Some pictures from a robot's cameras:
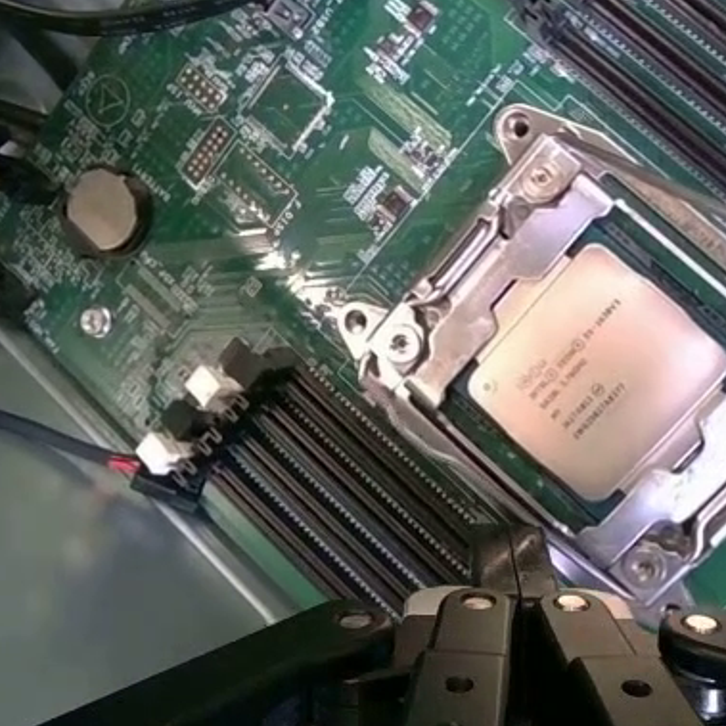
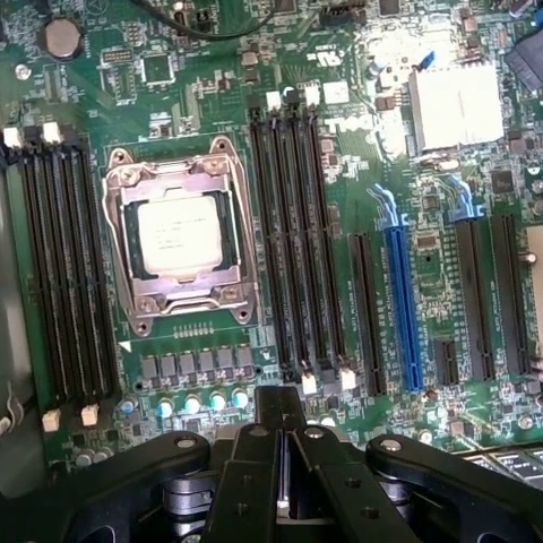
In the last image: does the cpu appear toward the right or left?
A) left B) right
A
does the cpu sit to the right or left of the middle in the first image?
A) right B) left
A
